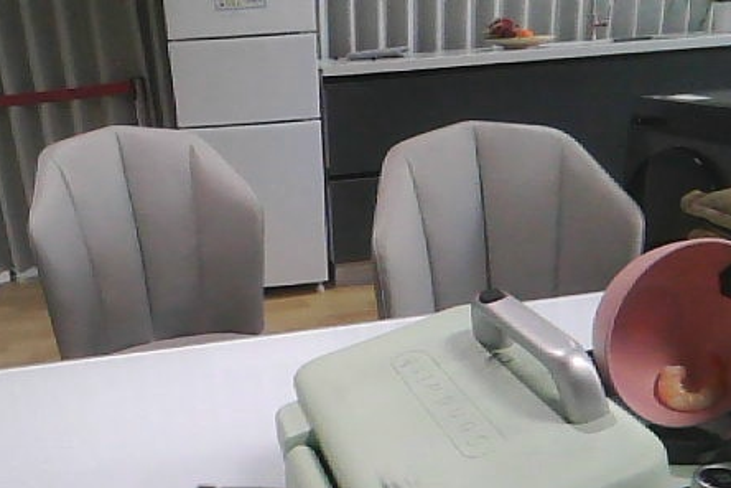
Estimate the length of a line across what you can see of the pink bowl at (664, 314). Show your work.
Actual size ≈ 12.3 cm
Opposite edges: (670, 245), (698, 424)
Apparent size = √((698 - 670)² + (424 - 245)²) = 181 px
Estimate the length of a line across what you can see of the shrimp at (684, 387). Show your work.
Actual size ≈ 4.7 cm
Opposite edges: (655, 391), (724, 383)
Apparent size = √((724 - 655)² + (391 - 383)²) = 69 px
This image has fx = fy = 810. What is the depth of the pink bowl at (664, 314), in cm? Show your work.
Depth = focal length × actual size / apparent size = 810 × 12.3 / 181 = 55.0 cm
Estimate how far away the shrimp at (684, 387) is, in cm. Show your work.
Depth = focal length × actual size / apparent size = 810 × 4.7 / 69 = 55.2 cm
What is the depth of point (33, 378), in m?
0.89
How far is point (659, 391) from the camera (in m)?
0.56
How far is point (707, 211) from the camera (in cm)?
182.3
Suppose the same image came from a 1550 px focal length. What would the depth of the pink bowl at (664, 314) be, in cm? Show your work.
Depth = focal length × actual size / apparent size = 1550 × 12.3 / 181 = 105.3 cm
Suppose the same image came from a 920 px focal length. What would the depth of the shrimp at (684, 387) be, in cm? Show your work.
Depth = focal length × actual size / apparent size = 920 × 4.7 / 69 = 62.7 cm
